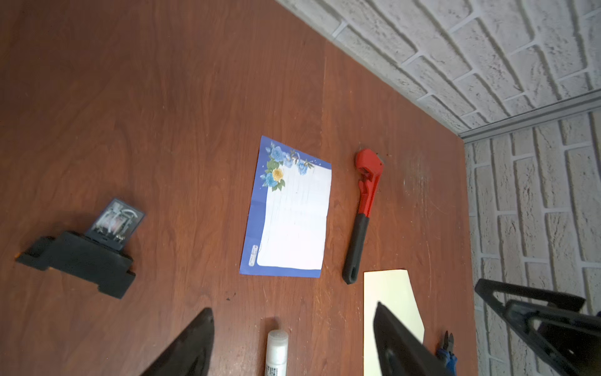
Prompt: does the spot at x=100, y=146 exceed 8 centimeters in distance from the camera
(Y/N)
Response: Y.

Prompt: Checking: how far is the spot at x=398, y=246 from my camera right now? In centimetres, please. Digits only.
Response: 43.4

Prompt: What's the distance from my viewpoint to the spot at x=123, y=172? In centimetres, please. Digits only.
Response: 20.4

